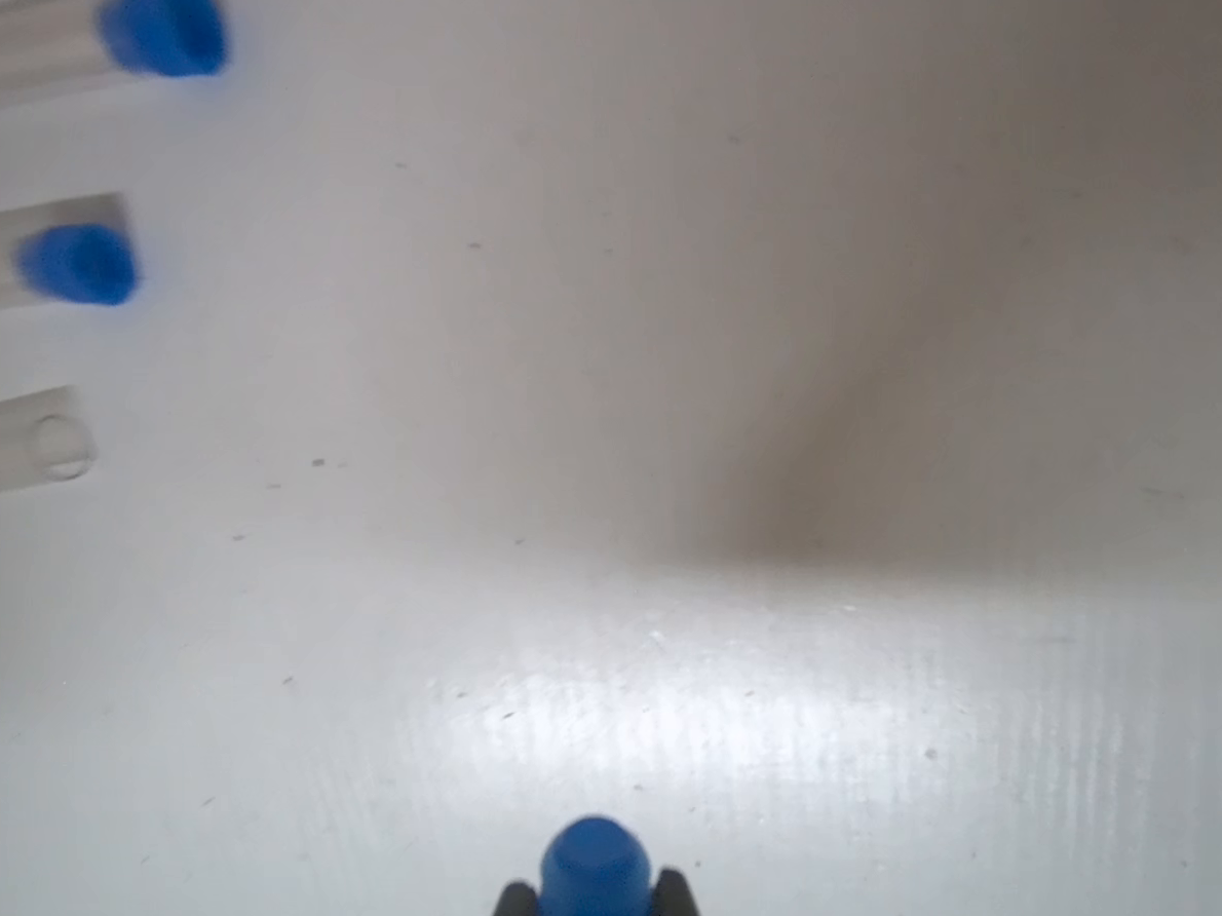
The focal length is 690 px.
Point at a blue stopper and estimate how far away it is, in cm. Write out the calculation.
Position in the image: (159, 24)
Endpoints: (107, 48), (218, 11)
Size in the image = √((218 − 107)² + (48 − 11)²) = 117 px
Real size ≈ 2.4 cm
Distance = focal length × real size ÷ size in the image = 690 × 2.4 ÷ 117 = 14.2 cm
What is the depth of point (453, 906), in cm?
17.3
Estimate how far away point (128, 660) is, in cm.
17.9
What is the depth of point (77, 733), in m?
0.189
